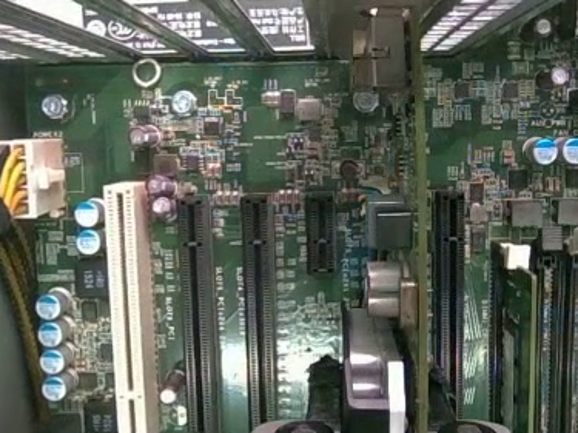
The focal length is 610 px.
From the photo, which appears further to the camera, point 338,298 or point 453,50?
point 338,298

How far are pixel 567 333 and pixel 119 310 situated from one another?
0.476ft

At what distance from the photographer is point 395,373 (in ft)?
0.386

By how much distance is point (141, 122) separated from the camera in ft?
0.652

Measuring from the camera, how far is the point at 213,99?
0.196m

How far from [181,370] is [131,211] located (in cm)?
5.7

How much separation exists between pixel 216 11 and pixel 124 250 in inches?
3.81

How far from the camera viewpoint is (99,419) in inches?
8.22

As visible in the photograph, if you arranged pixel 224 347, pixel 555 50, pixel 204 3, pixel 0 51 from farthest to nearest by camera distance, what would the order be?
1. pixel 224 347
2. pixel 555 50
3. pixel 0 51
4. pixel 204 3

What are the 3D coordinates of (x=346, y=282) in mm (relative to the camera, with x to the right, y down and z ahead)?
(19, 22, 201)

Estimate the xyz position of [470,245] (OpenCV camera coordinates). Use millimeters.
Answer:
(60, 10, 195)

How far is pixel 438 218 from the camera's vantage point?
190 mm

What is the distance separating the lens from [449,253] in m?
0.191

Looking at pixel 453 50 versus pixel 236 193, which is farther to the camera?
pixel 236 193

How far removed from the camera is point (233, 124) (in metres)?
0.196

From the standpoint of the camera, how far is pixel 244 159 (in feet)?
0.648

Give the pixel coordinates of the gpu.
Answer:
[421, 276]

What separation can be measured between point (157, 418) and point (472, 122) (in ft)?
0.464
